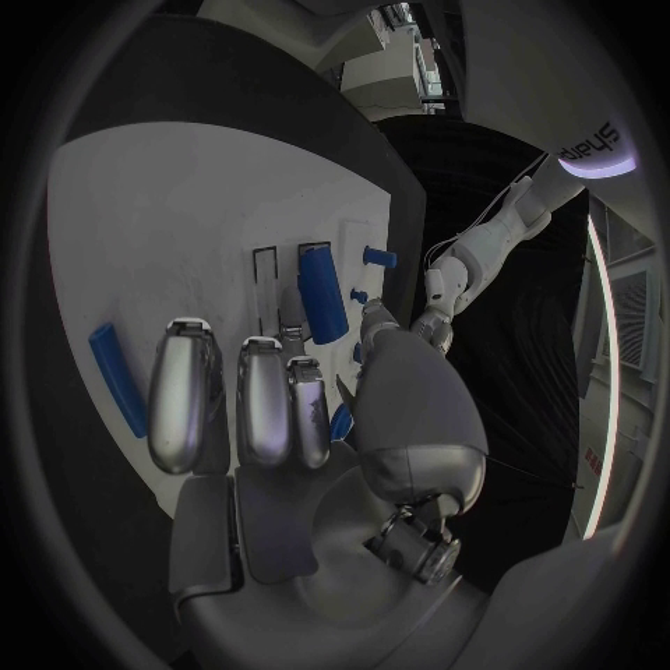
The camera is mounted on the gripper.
depth at point (173, 279) (mm):
81
depth of point (465, 264) (mm):
334
estimated depth of point (231, 203) (mm):
97
range point (302, 141) to point (233, 152) (mm):
65
